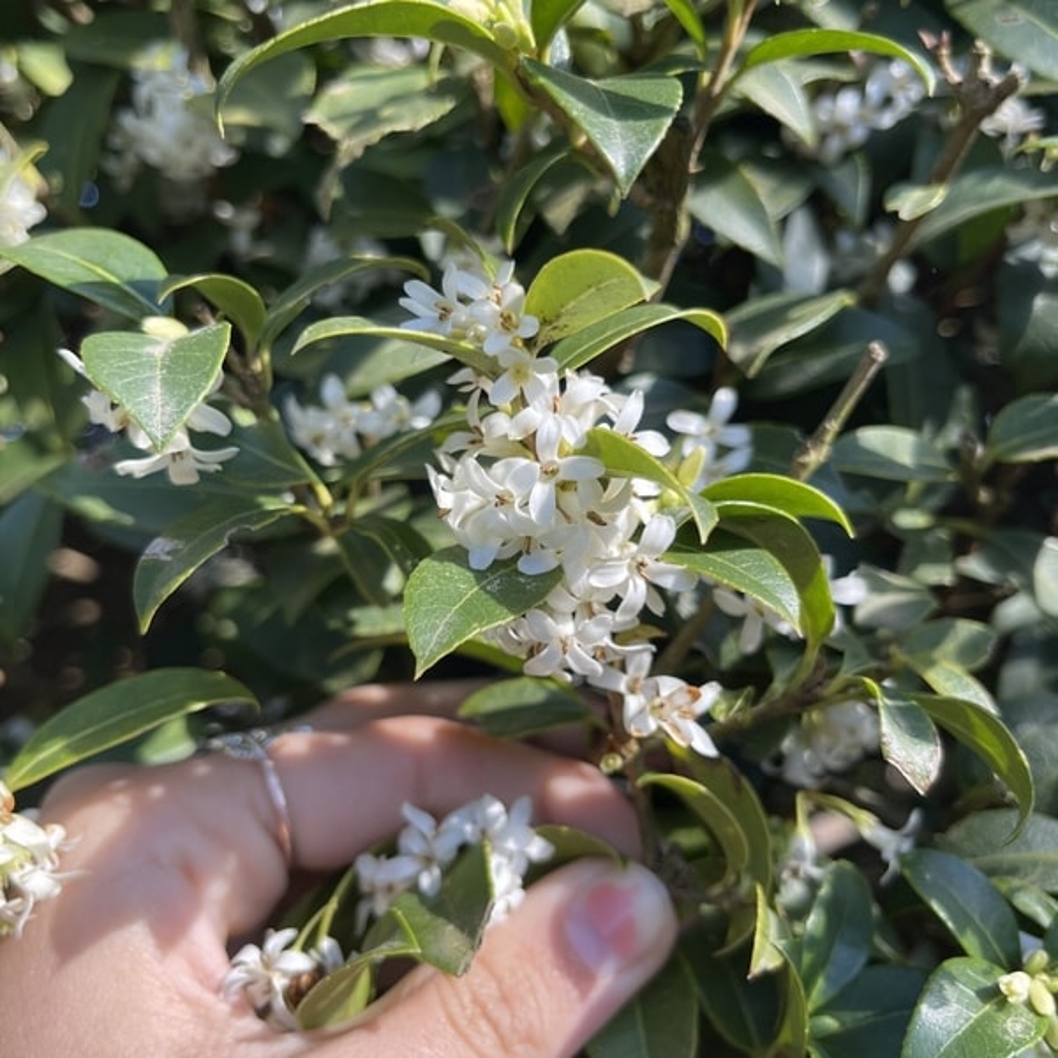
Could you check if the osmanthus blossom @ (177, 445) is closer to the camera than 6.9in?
No.
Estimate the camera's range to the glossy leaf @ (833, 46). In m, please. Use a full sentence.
From the viewpoint of this photo, the glossy leaf @ (833, 46) is 0.337m away.
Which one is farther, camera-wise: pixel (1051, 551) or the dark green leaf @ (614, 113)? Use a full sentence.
Of pixel (1051, 551) and the dark green leaf @ (614, 113), the one with the larger depth is pixel (1051, 551).
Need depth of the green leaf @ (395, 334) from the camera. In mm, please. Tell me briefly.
The green leaf @ (395, 334) is at a depth of 301mm.
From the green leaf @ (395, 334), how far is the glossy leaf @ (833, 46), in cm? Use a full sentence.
The green leaf @ (395, 334) and the glossy leaf @ (833, 46) sit about 10.0cm from each other.
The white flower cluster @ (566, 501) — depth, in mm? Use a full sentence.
The z-distance from the camera to the white flower cluster @ (566, 501) is 304mm.
